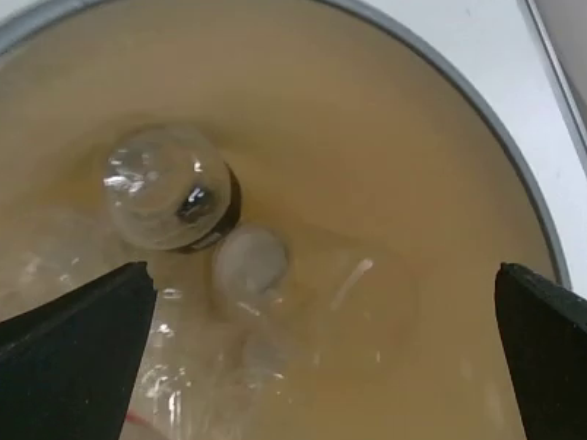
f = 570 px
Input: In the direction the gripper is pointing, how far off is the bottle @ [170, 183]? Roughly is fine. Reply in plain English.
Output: The along-axis distance from the fingertips to the bottle @ [170, 183] works out to 10 centimeters.
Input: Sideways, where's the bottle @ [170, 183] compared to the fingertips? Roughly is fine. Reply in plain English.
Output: The left/right gap between the gripper fingers and the bottle @ [170, 183] measures 7 centimeters left.
